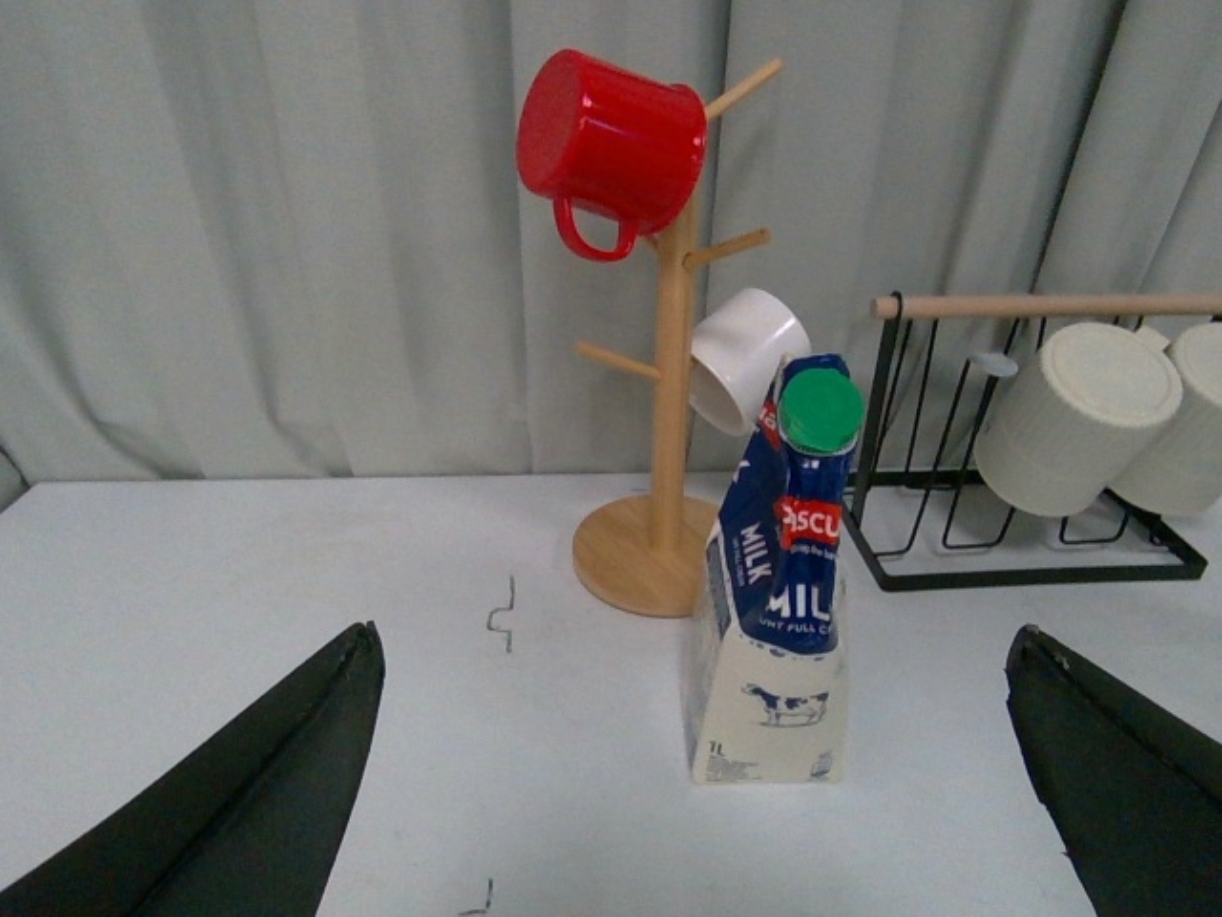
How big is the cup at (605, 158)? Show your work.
Actual span ≈ 8.3 cm
Edge pixels: (575, 252), (632, 74)
Span in the image = √((632 - 575)² + (252 - 74)²) = 187 px
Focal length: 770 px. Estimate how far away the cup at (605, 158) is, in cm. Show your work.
Depth = focal length · actual span / span in the image = 770 · 8.3 / 187 = 34.2 cm
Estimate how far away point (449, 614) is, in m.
0.485
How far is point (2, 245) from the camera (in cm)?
48.7
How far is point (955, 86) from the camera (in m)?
0.463
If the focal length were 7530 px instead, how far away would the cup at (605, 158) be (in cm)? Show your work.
Depth = focal length · actual span / span in the image = 7530 · 8.3 / 187 = 334.2 cm
